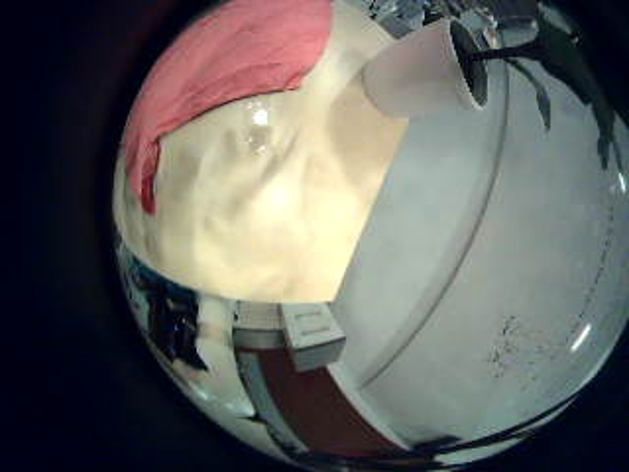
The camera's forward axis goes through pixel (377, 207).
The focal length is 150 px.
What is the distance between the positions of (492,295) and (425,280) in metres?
0.325

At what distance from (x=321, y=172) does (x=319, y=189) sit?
36mm

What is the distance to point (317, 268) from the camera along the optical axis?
33.8cm

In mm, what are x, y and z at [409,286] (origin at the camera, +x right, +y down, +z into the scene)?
(175, 421, 726)

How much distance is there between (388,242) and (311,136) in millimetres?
762

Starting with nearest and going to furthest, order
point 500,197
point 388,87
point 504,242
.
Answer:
point 388,87
point 504,242
point 500,197

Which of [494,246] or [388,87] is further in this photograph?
[494,246]

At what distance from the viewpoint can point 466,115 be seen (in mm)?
678

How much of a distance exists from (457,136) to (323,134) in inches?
29.56

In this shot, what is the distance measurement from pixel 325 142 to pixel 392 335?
101.4 centimetres

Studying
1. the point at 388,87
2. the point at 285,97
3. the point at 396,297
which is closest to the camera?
the point at 285,97

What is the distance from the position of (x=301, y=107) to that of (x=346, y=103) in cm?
9.3

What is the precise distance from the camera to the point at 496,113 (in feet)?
1.835

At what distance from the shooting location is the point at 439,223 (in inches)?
27.50

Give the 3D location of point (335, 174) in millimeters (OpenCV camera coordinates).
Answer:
(-88, -71, 298)

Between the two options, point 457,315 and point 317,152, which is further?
point 457,315

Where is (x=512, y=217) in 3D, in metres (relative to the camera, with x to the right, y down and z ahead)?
(0.548, 0.039, 0.464)

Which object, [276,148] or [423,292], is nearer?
[276,148]

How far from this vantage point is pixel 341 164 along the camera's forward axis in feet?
0.982

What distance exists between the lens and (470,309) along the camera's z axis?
0.483m

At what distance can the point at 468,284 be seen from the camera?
0.526 m

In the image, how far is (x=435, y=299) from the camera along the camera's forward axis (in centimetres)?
61.5

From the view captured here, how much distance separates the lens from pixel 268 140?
0.202m
